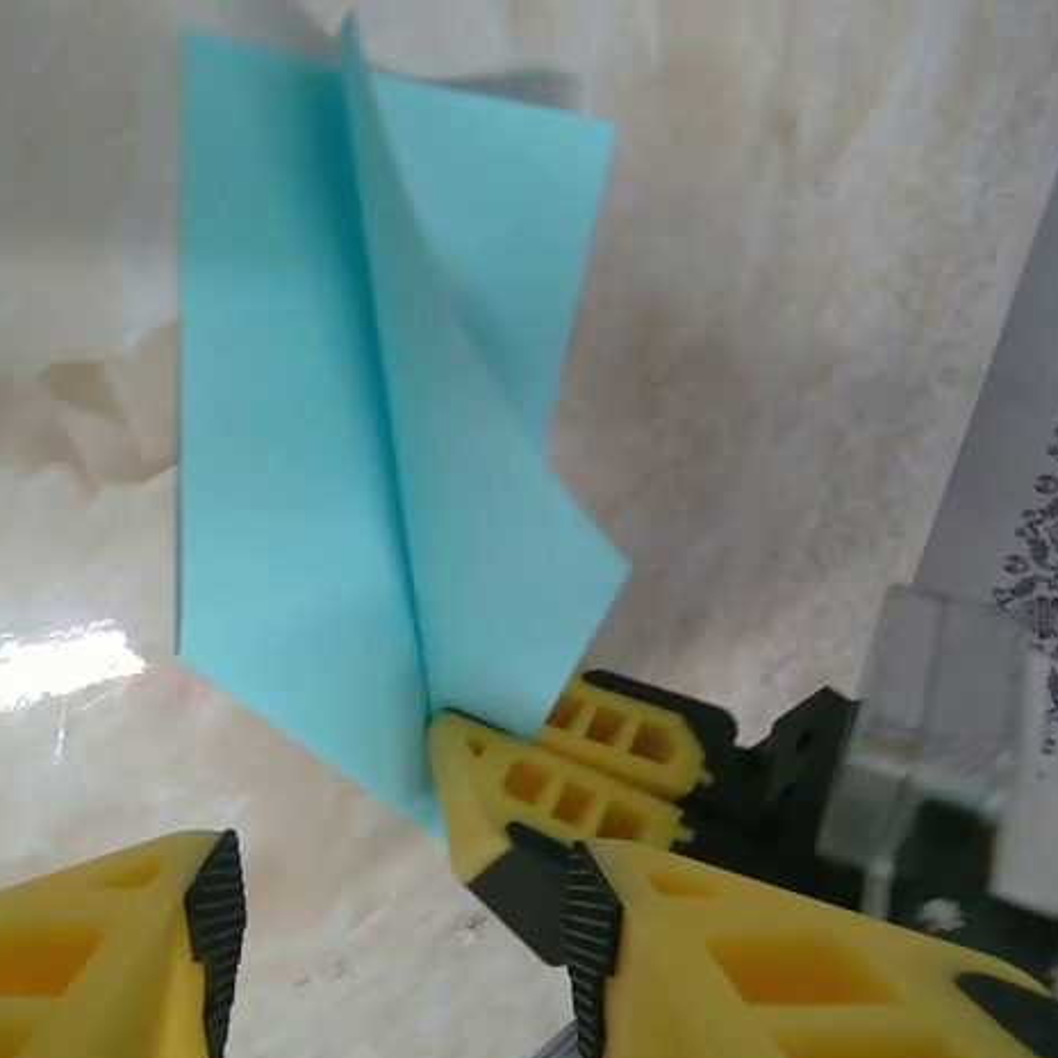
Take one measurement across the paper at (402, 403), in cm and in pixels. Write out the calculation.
Real size ≈ 16.7 cm
Edge pixels: (402, 80), (402, 808)
Size in pixels = 808 − 80 = 728 px
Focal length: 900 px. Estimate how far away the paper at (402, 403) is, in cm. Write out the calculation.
Depth = focal length × real size / size in pixels = 900 × 16.7 / 728 = 20.6 cm
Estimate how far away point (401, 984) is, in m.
0.266
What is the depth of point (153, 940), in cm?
6.8
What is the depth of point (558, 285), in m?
0.209
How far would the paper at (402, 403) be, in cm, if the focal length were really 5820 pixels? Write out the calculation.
Depth = focal length × real size / size in pixels = 5820 × 16.7 / 728 = 133.5 cm
